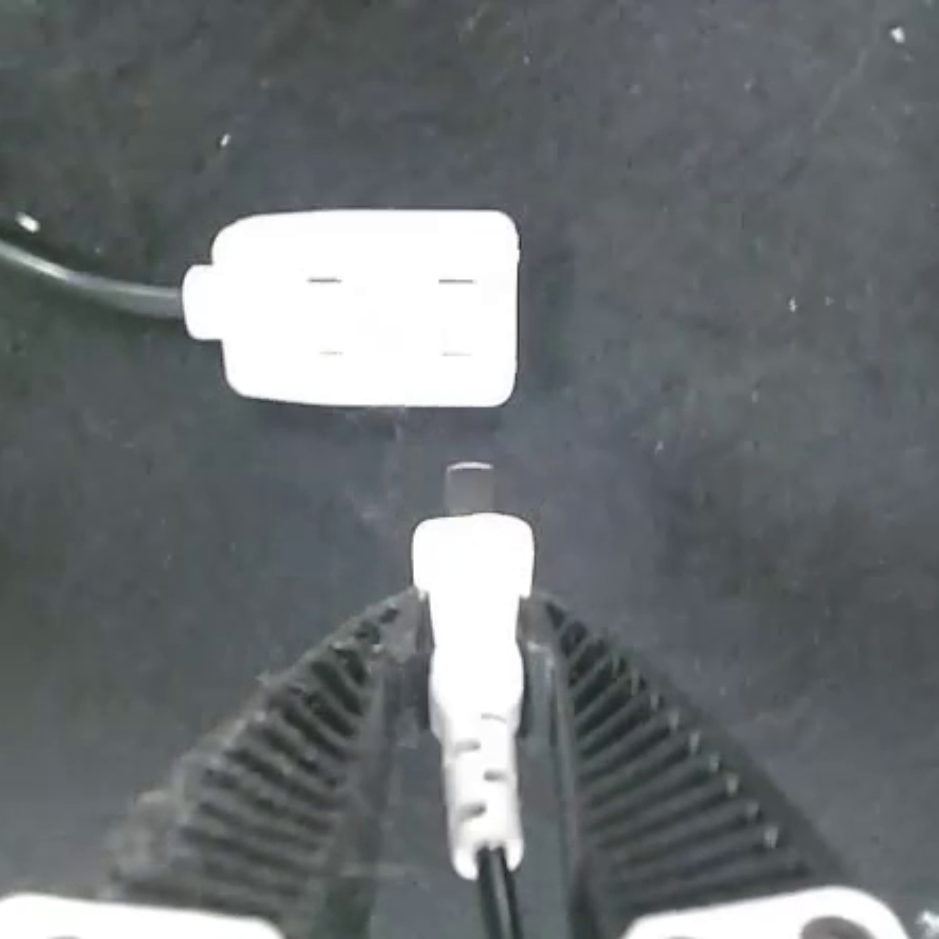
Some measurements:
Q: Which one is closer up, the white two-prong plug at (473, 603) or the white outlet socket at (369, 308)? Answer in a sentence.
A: Depth-wise, of the white two-prong plug at (473, 603) and the white outlet socket at (369, 308), the nearer is the white two-prong plug.
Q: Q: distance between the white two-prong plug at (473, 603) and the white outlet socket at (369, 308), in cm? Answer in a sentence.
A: The distance from the white two-prong plug at (473, 603) to the white outlet socket at (369, 308) is 6 cm.
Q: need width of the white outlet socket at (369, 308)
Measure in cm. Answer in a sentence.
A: The estimated width of the white outlet socket at (369, 308) is 3 cm.
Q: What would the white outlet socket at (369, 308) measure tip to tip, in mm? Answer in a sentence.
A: The actual length of the white outlet socket at (369, 308) is close to 58 mm.
